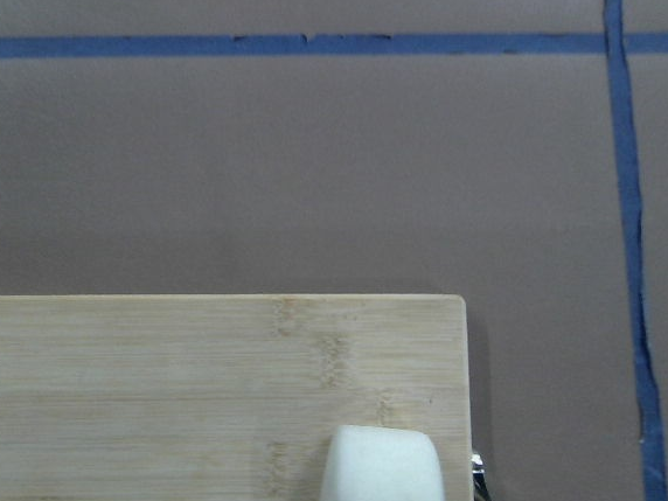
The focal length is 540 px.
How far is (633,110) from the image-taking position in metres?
0.238

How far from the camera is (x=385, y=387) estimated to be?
0.204 metres

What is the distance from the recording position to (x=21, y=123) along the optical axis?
0.743ft

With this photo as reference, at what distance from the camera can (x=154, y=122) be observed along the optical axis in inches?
9.03

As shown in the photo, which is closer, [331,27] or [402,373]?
[402,373]

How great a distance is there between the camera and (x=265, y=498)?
198mm

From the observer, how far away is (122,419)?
199mm

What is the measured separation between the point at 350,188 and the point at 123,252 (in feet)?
0.322

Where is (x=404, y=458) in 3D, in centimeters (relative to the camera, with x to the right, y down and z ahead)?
(2.2, 6.6, 17.3)

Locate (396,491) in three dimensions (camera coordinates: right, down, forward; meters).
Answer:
(0.019, 0.074, 0.167)

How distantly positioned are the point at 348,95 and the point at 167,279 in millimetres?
109

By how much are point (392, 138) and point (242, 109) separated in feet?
0.215

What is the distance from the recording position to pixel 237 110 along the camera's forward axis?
0.231 metres

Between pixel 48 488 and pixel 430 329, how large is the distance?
0.152 m

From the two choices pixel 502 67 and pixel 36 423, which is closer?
pixel 36 423

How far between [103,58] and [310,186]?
10.5 centimetres

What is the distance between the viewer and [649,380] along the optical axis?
225mm

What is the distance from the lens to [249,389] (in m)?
0.202

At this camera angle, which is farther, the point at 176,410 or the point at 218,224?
the point at 218,224

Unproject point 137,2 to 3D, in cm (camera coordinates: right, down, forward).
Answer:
(-8.6, -10.8, 23.5)

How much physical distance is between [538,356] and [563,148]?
89 mm
